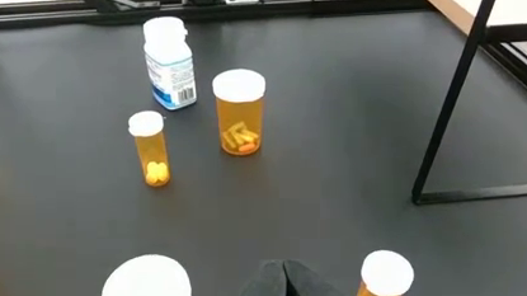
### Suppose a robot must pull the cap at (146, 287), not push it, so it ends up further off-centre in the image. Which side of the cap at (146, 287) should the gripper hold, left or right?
left

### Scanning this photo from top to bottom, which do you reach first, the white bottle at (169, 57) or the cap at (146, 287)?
the white bottle

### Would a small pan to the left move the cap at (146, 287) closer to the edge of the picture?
no

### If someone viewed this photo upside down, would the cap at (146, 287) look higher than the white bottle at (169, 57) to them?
yes

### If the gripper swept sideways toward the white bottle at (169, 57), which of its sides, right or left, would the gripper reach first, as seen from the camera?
right

